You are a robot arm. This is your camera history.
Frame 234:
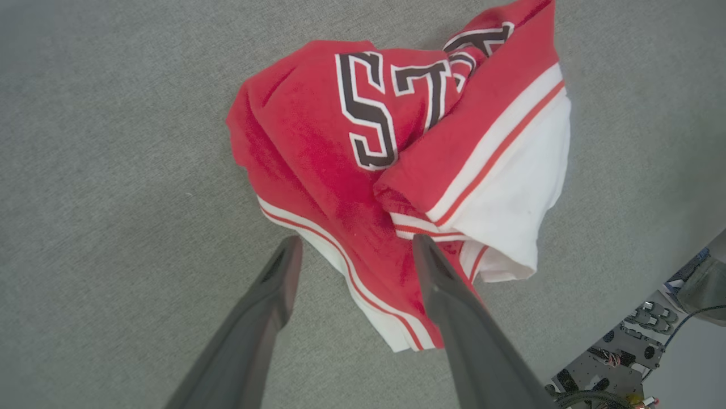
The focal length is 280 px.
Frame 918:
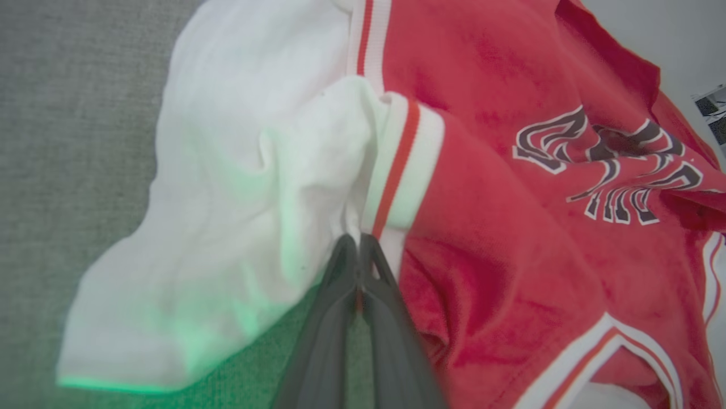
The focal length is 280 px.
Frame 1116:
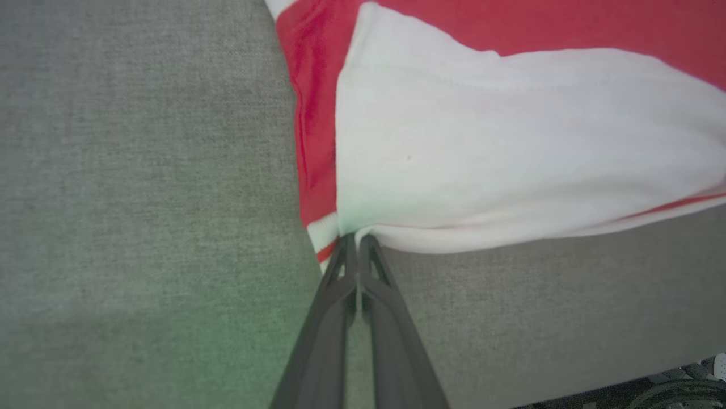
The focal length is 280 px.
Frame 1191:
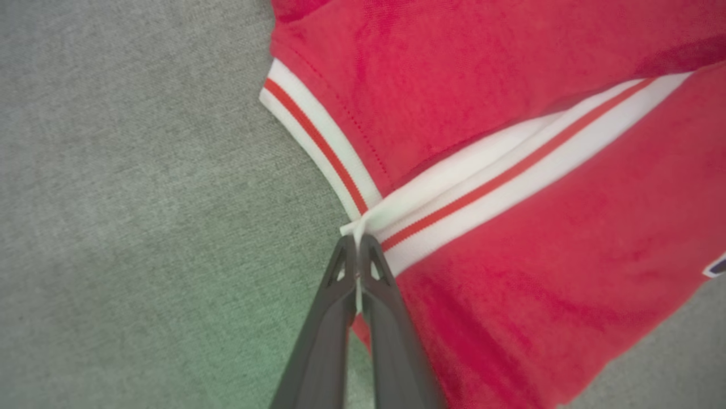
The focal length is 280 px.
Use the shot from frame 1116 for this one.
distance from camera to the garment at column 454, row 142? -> That's 4.2 inches.
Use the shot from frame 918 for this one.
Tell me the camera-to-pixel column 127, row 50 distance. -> Maybe 3.4 inches.
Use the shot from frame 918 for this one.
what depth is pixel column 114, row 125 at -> About 3.1 inches from the camera.
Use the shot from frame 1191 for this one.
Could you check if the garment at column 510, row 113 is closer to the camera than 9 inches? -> yes
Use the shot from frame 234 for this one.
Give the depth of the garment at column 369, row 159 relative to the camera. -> Approximately 5.3 inches.
